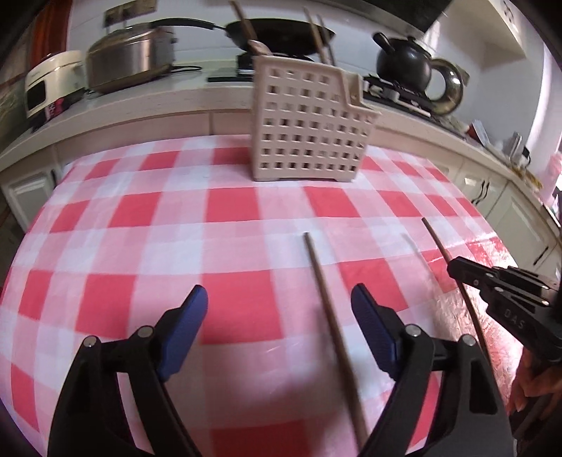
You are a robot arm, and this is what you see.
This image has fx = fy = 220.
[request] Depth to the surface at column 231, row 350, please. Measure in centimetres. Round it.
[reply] approximately 12 centimetres
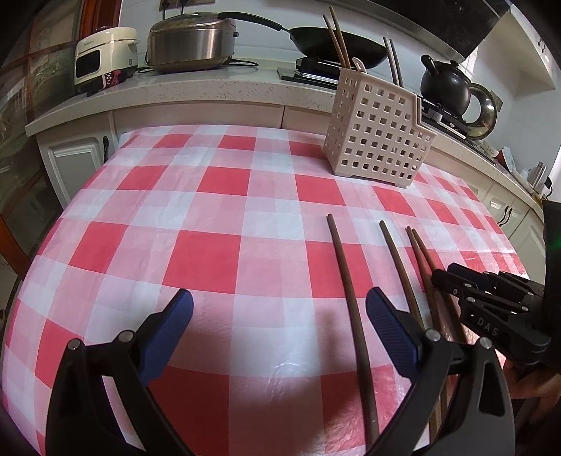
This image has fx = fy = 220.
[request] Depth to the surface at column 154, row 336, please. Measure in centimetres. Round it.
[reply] approximately 7 centimetres
